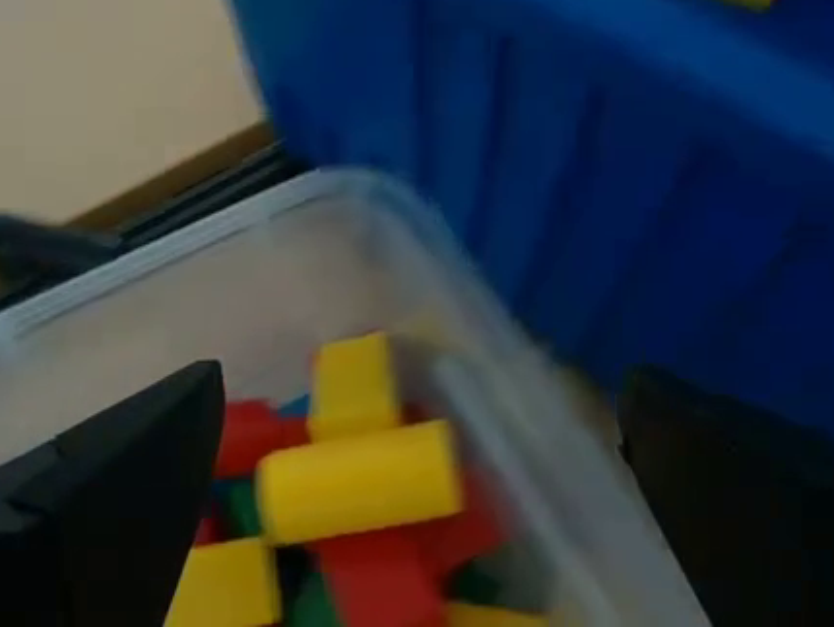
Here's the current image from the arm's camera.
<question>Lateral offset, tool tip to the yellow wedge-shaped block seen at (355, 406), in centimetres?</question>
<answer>1.6 left</answer>
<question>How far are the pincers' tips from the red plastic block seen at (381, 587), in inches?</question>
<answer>4.6</answer>
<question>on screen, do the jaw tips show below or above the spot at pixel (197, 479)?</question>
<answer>above</answer>
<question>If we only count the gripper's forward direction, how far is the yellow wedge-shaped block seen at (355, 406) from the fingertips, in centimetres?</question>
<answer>9.5</answer>
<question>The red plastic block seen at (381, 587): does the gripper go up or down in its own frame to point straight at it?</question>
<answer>down</answer>
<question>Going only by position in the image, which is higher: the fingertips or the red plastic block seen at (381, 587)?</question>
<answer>the fingertips</answer>
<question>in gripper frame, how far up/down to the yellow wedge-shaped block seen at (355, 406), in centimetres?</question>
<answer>6.0 down</answer>
